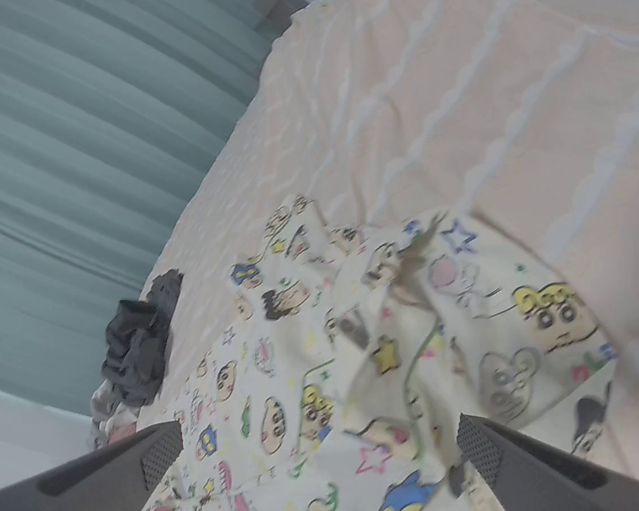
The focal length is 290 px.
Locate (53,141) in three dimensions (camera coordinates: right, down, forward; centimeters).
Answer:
(-130.6, -59.2, 109.2)

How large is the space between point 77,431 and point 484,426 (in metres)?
2.974

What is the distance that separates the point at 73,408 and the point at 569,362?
3002 millimetres

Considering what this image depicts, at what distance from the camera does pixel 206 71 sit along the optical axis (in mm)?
1264

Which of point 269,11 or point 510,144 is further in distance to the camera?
point 269,11

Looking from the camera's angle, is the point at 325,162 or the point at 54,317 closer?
the point at 325,162

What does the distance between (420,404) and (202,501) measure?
306 millimetres

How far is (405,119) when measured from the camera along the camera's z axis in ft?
0.895

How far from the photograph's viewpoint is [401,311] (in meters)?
0.190

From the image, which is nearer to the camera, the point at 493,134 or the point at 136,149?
the point at 493,134

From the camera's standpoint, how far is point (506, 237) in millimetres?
171

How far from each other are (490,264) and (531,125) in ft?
0.367

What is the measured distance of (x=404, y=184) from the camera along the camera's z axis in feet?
0.828

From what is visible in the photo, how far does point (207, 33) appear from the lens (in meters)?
1.178

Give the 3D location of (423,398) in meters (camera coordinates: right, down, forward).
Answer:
(0.060, 0.081, 0.151)

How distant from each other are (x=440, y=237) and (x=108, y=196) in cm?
168.4

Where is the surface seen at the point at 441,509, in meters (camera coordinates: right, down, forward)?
(0.061, 0.122, 0.107)

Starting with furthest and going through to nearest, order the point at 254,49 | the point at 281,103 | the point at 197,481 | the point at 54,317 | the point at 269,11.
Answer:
the point at 54,317, the point at 254,49, the point at 269,11, the point at 281,103, the point at 197,481

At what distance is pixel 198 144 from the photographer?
1.411 meters

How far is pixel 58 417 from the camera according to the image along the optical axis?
169.6cm

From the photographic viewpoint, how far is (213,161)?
58.14 inches

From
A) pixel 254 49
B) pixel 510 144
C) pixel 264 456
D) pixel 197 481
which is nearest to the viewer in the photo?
pixel 510 144

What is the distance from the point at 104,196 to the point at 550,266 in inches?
69.49
